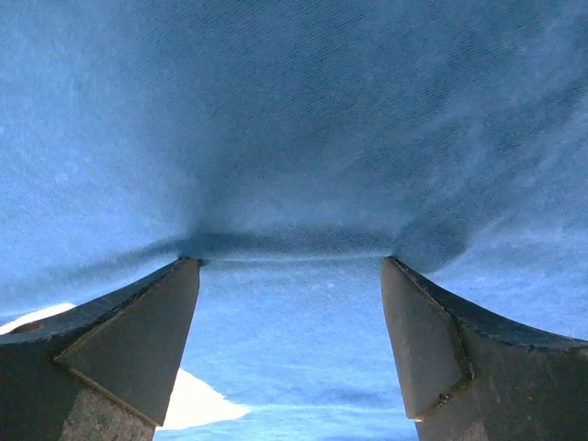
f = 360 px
Looking at this photo, would you say pixel (205, 26) is nearer to the camera than pixel (503, 339)?
No.
Can you measure pixel (445, 107) to pixel (503, 339)?
0.063 m.
Need depth of pixel (209, 181) from the camera.
0.119 m.
which of pixel (445, 107) and pixel (213, 247) does the camera see from farther away
Pixel (213, 247).
Does pixel (235, 299) appear closer to the camera than pixel (115, 419) in this picture?
No.
